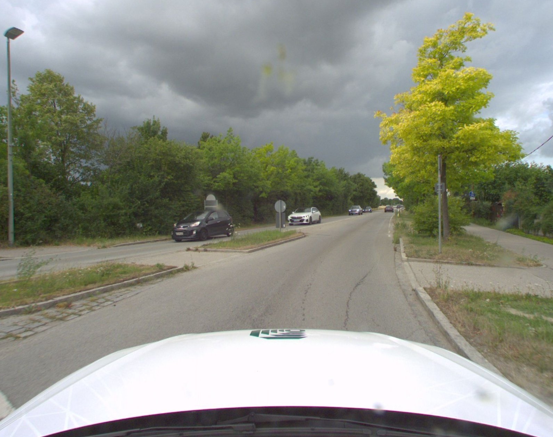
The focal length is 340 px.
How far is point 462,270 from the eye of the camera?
7.30m

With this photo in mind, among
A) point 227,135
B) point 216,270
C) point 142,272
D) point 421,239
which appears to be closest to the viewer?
point 142,272

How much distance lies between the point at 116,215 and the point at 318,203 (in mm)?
38642

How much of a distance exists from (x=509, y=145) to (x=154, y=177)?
1634cm

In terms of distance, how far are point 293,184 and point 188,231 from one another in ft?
62.1

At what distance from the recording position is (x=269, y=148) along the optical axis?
33636 mm

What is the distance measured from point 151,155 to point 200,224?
20.3ft

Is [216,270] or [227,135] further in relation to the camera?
[227,135]

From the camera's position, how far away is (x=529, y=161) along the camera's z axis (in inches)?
1200

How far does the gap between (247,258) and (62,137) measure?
14740 mm

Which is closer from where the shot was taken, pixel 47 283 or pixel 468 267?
pixel 47 283

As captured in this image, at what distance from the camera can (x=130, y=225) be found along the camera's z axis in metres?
17.1

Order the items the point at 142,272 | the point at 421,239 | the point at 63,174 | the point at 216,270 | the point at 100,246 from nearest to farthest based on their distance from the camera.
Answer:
the point at 142,272, the point at 216,270, the point at 421,239, the point at 100,246, the point at 63,174

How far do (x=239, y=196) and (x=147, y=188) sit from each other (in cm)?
1060

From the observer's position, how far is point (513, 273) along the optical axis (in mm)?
6975

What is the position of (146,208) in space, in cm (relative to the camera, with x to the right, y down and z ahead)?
(-697, -56, 1787)

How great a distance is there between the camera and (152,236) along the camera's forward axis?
17.0 metres

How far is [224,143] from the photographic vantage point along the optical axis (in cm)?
2481

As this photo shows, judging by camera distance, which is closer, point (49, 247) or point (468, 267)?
point (468, 267)

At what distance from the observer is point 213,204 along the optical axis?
936 inches

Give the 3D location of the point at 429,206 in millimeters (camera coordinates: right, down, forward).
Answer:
(6631, -550, 14722)

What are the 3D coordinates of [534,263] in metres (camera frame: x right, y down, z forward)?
(6.14, 1.06, 8.19)

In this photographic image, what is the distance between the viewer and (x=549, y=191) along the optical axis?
60.8 feet
